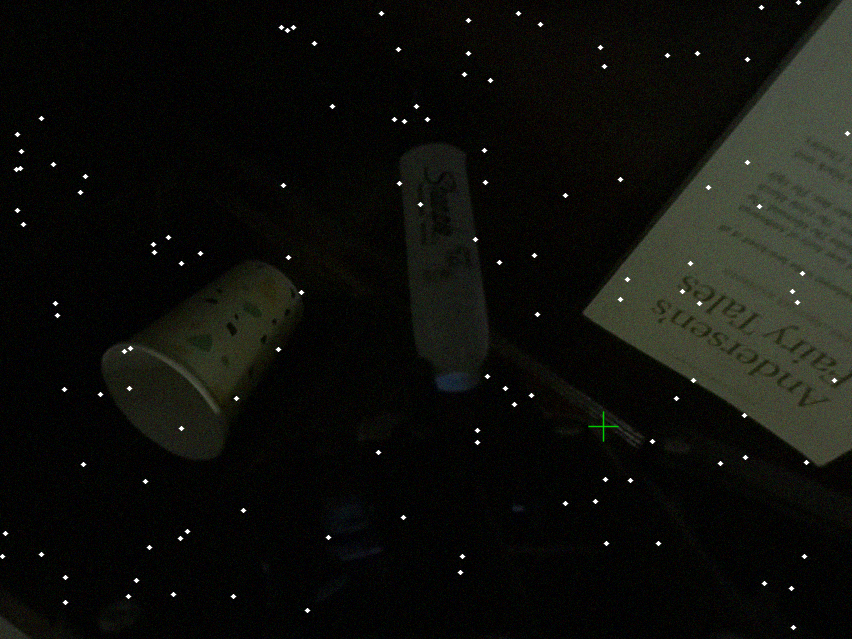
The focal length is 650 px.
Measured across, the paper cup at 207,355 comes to 0.069 m.
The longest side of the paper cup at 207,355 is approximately 0.126 m.
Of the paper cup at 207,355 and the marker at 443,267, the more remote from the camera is the paper cup.
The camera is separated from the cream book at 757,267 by 0.269 m.
